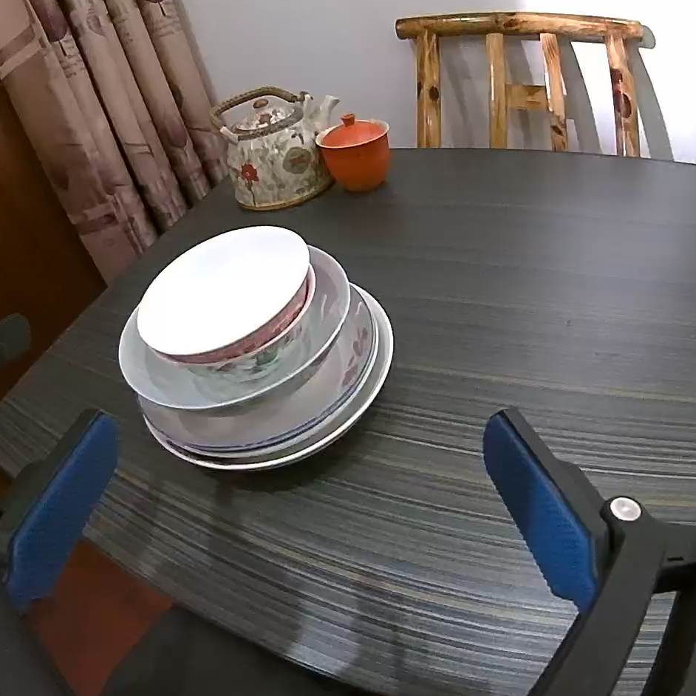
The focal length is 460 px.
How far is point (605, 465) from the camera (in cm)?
20.3
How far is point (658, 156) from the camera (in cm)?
56.3
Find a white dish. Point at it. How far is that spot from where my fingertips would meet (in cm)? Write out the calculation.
Where the fingertips would meet: pixel (302, 409), depth: about 12.9 cm
White dish: pixel (230, 284), depth: about 26.9 cm
Forward = object depth - fingertip depth = 26.9 - 12.9 = 14.0 cm
Right of the fingertips: about -4.2 cm
Down from the fingertips: about -3.7 cm
Straight-line distance = sqrt(forward^2 + right^2 + down^2) = sqrt(14.0^2 + (-4.2)^2 + (-3.7)^2) = 15.1 cm
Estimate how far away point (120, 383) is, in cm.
36.7
